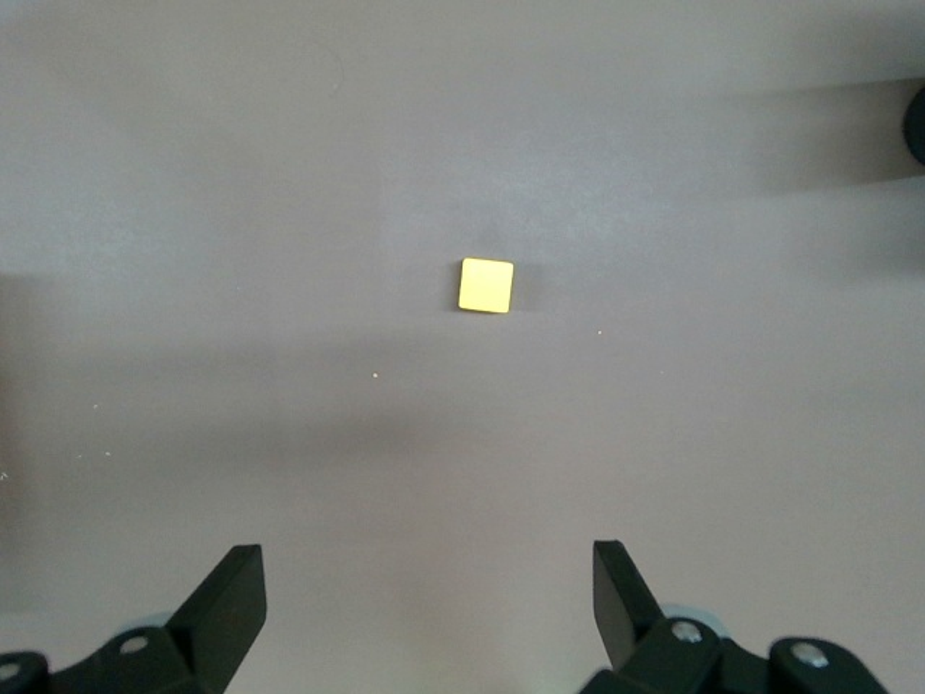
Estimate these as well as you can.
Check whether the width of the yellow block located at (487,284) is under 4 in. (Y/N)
Y
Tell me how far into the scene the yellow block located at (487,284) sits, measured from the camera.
About 55.5 cm from the camera.
